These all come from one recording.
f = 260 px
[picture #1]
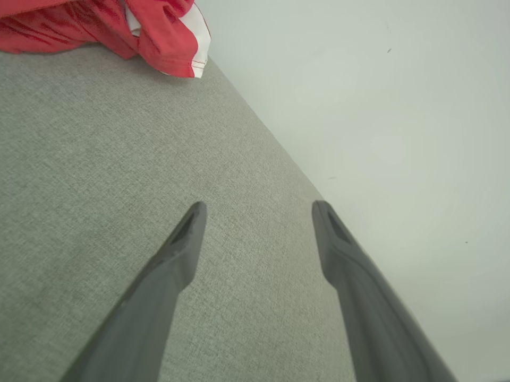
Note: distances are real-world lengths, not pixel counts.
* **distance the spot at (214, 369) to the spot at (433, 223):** 74.4 centimeters
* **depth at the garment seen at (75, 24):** 18.9 centimeters
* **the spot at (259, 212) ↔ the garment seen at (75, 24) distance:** 22.3 centimeters
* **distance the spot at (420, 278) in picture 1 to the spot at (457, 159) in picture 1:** 40.4 centimeters
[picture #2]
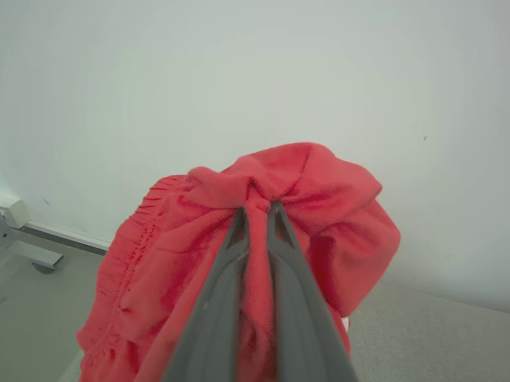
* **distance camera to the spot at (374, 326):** 41.1 centimeters
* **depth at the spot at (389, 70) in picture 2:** 42.0 centimeters
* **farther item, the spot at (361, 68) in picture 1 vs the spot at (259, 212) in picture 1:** the spot at (361, 68) in picture 1
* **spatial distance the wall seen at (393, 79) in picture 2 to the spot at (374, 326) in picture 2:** 41.1 centimeters
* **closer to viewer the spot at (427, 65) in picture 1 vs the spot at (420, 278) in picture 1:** the spot at (427, 65) in picture 1
